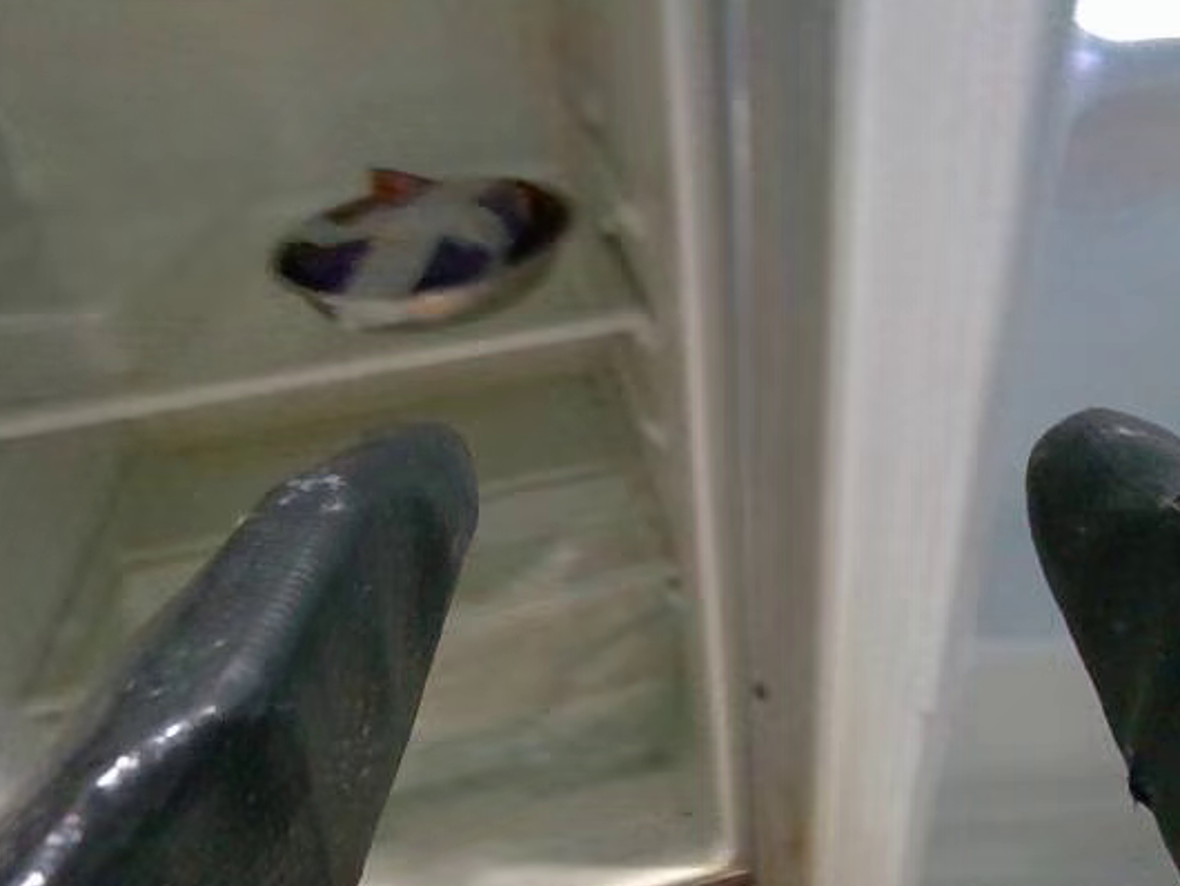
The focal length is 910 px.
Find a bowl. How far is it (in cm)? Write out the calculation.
Pixel: (417, 248)
Opposite edges: (274, 248), (555, 248)
Apparent size = 555 - 274 = 281 px
True size ≈ 14.7 cm
Distance = focal length × true size / apparent size = 910 × 14.7 / 281 = 47.6 cm
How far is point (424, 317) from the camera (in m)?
0.451
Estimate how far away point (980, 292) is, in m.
0.233
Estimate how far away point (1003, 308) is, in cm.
22.8
